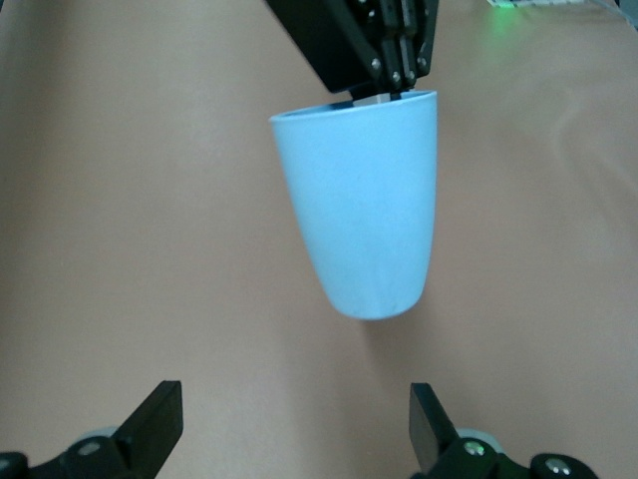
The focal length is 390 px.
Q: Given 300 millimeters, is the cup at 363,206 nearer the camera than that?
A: Yes.
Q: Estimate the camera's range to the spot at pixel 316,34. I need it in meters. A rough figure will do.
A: 0.17
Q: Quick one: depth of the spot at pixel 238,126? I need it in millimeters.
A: 603
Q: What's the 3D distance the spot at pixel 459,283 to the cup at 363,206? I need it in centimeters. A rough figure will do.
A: 34
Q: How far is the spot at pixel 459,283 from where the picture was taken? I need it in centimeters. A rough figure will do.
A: 49
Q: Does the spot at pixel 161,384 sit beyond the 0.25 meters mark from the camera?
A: No.
